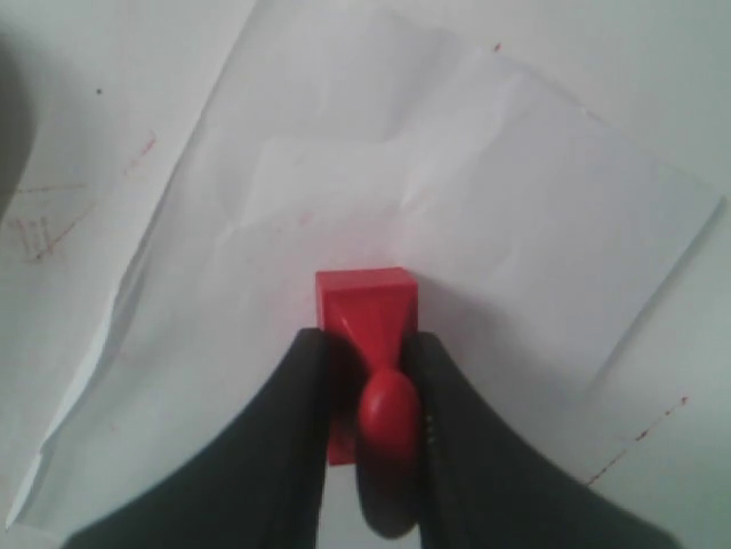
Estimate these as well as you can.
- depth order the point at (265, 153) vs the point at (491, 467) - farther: point at (265, 153)
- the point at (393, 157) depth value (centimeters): 11
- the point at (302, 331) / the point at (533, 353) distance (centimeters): 5
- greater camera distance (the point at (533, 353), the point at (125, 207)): point at (533, 353)
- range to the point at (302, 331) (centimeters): 12
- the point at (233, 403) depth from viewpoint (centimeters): 12
